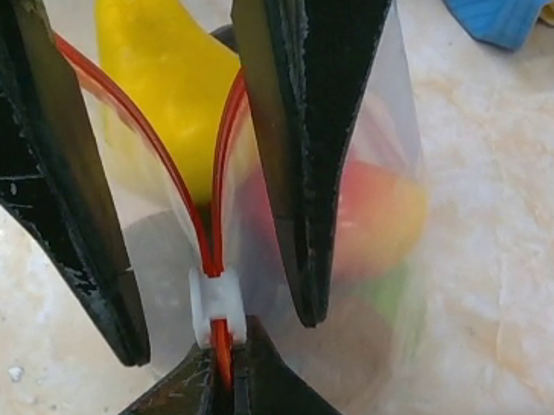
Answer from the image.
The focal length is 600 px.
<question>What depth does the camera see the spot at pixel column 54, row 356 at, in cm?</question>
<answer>32.8</answer>
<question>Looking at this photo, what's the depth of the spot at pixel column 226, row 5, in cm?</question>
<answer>46.0</answer>
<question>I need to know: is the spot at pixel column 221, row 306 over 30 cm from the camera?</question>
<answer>No.</answer>
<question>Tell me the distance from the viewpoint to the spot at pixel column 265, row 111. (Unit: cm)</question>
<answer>10.6</answer>
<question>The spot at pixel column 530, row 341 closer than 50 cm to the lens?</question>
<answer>Yes.</answer>
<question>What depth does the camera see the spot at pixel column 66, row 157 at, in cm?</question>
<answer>9.2</answer>
